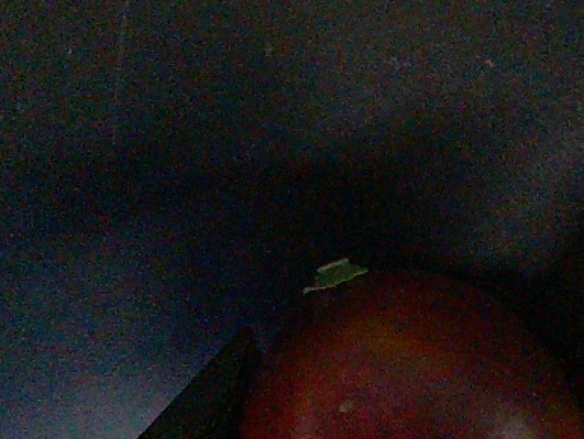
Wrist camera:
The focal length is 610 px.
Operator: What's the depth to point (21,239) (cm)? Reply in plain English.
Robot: The z-distance from the camera to point (21,239) is 11.8 cm.
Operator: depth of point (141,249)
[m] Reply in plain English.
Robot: The camera sees point (141,249) at a depth of 0.115 m.
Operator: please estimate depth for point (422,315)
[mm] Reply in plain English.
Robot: Measured from the camera, point (422,315) is 79 mm away.
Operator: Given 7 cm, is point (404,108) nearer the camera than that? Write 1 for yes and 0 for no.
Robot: 0
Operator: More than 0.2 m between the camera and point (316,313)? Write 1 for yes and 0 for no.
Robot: 0
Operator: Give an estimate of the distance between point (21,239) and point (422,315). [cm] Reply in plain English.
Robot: The distance from point (21,239) to point (422,315) is 7.9 cm.
